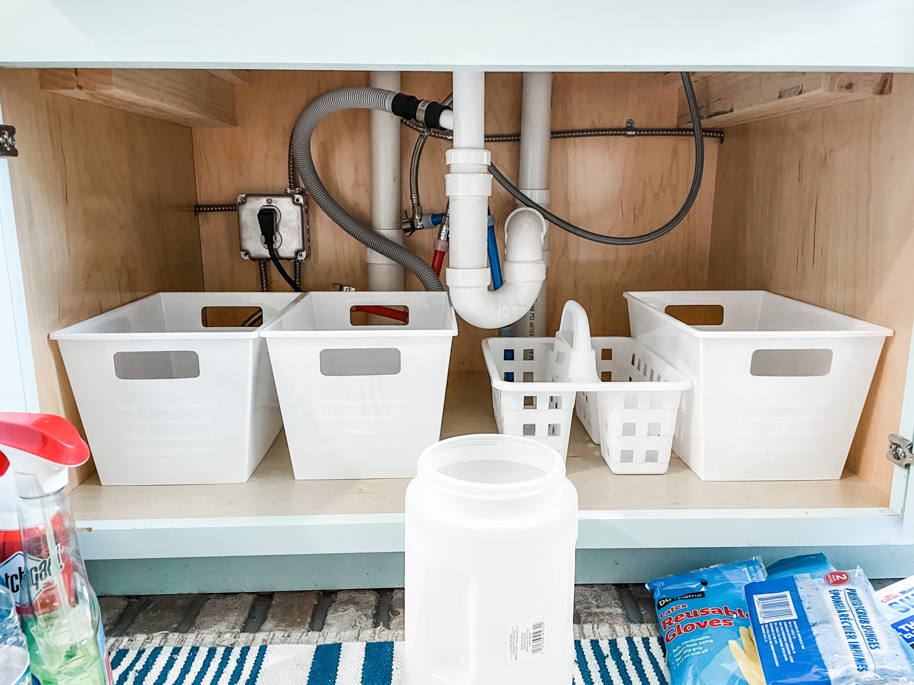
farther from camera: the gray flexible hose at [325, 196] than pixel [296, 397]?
yes
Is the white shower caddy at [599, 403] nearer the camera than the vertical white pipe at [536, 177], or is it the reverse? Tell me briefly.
The white shower caddy is in front.
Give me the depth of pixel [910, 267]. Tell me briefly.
Close to 0.944 meters.
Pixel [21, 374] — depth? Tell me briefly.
About 0.901 meters.
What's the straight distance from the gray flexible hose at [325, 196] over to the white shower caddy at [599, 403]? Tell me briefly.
About 0.520 meters.
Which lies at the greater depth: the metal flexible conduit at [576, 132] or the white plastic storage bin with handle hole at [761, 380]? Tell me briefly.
the metal flexible conduit
